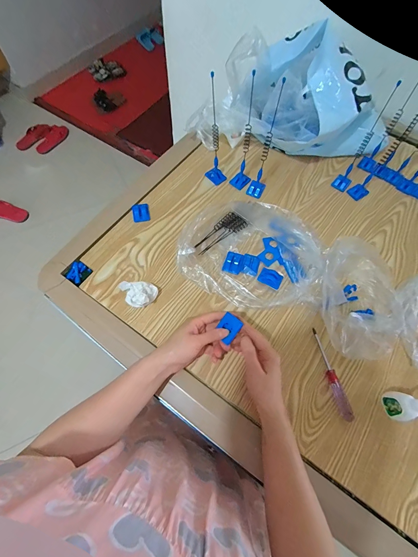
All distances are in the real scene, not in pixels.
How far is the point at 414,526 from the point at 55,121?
2.742 meters

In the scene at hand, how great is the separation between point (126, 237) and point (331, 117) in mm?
498

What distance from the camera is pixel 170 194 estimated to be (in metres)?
0.628

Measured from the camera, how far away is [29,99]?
6.534ft

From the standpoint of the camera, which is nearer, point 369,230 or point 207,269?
point 207,269

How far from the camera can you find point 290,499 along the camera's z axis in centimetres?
35.4

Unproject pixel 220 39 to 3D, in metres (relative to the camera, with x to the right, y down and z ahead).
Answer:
(0.044, -0.891, 1.019)

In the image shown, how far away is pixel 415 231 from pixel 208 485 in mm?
649

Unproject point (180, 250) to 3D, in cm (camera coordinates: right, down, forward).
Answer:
(-5.2, -5.1, 50.1)

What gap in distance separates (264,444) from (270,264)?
1.042 feet

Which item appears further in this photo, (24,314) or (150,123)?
(150,123)

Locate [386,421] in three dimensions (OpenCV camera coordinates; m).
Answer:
(0.286, 0.231, 0.441)

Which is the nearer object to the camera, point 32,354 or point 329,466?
point 329,466

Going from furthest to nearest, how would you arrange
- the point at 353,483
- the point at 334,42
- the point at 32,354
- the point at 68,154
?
the point at 68,154 → the point at 32,354 → the point at 334,42 → the point at 353,483

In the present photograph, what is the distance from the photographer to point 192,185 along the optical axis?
25.31 inches

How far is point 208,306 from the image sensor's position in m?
0.514

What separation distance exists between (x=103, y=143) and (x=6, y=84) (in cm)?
83.9

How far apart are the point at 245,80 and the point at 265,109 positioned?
0.281 feet

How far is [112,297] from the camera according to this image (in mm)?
515

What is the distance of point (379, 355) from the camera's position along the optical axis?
0.482 metres

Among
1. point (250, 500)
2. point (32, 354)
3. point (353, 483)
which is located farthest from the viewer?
point (32, 354)

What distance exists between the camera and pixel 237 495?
427 millimetres

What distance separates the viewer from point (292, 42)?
0.642 m
